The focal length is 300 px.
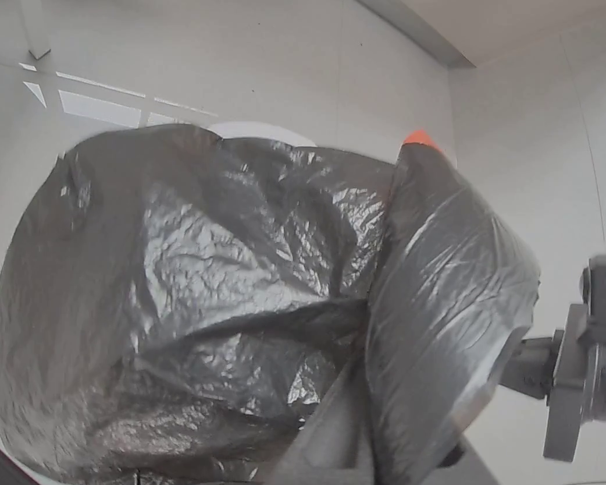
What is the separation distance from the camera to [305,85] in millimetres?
547

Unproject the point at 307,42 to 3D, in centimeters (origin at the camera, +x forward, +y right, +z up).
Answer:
(55.1, -0.8, 41.3)

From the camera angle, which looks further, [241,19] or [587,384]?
[241,19]

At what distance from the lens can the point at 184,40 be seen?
0.425 meters

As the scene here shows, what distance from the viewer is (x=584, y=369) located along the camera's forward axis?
0.094 metres

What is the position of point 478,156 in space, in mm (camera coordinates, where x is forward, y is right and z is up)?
(755, 511, 245)

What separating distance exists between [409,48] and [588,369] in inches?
36.53

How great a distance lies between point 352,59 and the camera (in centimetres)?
61.6

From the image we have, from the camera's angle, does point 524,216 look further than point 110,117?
Yes

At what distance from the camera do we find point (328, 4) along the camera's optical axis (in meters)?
0.582

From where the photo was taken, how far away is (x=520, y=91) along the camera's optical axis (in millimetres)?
624

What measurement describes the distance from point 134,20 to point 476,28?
797 millimetres

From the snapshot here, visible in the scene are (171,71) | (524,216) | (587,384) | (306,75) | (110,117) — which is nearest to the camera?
(587,384)

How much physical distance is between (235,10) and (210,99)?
19.8cm

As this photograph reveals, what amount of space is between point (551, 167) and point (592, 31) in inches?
16.09

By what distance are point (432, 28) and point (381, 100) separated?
1.072 feet

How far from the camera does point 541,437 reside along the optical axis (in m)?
0.563

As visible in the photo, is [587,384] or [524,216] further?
[524,216]

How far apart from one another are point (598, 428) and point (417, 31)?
1.192 m

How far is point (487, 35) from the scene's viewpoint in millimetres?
597

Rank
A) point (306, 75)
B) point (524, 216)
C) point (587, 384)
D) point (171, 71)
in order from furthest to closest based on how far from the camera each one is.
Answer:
point (524, 216)
point (306, 75)
point (171, 71)
point (587, 384)

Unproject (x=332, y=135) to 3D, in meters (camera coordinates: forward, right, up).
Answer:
(0.579, 0.055, 0.214)

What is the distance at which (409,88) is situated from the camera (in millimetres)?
726
